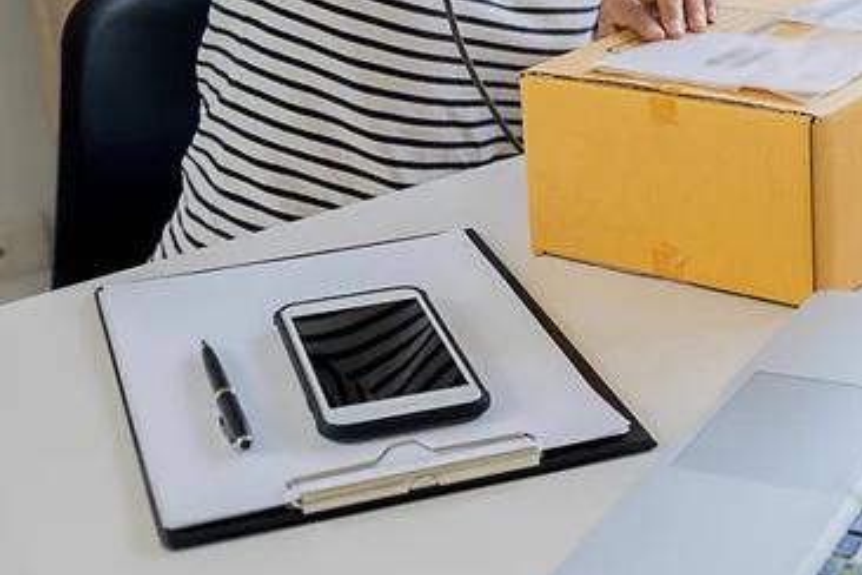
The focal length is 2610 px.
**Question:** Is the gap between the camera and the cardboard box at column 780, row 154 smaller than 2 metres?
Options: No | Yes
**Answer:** Yes

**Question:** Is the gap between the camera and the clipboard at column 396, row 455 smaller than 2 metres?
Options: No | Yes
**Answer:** Yes

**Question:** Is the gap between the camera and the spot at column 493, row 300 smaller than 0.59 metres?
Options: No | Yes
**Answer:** No

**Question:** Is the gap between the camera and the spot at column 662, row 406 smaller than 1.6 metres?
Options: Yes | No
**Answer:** Yes

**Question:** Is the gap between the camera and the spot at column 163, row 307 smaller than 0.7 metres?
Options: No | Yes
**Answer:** No

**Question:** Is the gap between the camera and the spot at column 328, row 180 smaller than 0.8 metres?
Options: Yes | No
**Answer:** No

